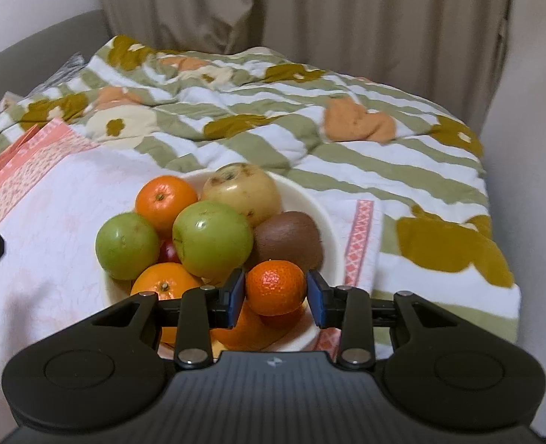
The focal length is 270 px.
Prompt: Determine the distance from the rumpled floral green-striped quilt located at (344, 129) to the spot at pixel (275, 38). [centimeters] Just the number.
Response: 78.7

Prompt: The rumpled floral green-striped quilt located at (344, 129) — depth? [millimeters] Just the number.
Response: 705

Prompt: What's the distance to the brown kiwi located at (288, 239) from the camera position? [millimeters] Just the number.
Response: 202

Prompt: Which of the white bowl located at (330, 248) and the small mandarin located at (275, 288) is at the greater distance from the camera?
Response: white bowl

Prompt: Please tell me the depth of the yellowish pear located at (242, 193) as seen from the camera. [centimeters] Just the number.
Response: 21.7

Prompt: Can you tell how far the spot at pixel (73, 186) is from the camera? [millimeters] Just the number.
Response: 314

